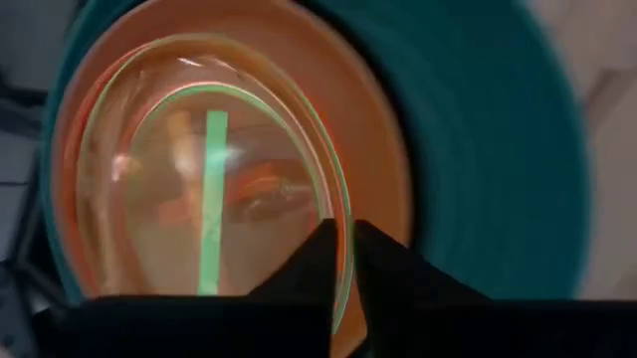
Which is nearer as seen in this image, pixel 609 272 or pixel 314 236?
pixel 314 236

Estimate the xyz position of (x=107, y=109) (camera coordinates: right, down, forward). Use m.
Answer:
(-0.109, -0.037, 0.163)

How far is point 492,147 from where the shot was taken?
0.454ft

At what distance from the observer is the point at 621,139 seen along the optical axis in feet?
0.434

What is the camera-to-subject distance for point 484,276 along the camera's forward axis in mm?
142

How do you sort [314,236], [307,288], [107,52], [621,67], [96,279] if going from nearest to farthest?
[307,288]
[314,236]
[621,67]
[107,52]
[96,279]

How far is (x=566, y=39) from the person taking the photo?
0.134 metres

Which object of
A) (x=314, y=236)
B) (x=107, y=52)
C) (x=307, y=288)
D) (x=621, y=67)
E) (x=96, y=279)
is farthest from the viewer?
(x=96, y=279)

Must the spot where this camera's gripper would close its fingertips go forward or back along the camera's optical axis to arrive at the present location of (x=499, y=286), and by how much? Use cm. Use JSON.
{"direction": "forward", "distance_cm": 3.1}

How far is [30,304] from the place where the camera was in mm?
223

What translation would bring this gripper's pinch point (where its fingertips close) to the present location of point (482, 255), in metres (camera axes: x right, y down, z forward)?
(0.061, 0.013, 0.033)

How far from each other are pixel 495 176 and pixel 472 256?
1.45 inches

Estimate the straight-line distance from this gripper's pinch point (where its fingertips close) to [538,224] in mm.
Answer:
86

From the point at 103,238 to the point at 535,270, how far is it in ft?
0.697

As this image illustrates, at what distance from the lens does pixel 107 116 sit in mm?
164

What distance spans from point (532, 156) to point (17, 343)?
13.80 inches

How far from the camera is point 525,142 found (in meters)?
0.136

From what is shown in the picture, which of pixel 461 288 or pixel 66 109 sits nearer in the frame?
pixel 461 288

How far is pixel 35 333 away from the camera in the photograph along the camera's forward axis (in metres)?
0.227

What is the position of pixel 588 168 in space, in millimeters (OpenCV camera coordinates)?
(114, -6, 135)

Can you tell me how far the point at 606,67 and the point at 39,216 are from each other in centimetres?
32.7

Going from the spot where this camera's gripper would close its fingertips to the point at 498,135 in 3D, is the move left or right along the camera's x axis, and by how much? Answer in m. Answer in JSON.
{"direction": "right", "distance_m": 0.066}

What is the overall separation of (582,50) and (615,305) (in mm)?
141

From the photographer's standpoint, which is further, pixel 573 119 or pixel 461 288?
pixel 573 119

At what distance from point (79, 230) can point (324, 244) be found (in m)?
0.158

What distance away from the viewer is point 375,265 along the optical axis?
7.7 centimetres

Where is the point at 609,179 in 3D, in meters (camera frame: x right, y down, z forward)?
(0.122, -0.001, 0.135)
